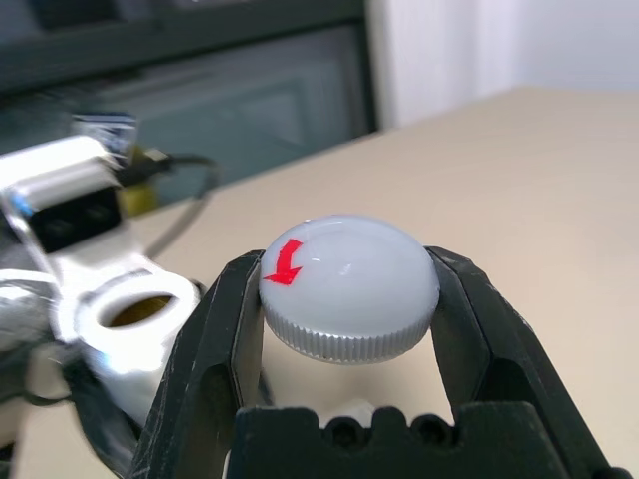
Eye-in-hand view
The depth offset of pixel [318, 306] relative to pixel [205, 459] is 3.2 centimeters.
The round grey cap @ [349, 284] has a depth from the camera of 10.9 centimeters.
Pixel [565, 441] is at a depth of 6.3 centimeters.
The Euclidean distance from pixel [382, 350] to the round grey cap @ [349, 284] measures 2.0 centimeters.
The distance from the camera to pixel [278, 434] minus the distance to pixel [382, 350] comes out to -4.1 centimeters.
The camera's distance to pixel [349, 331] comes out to 9.9 centimeters.
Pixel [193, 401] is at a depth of 7.1 centimeters.
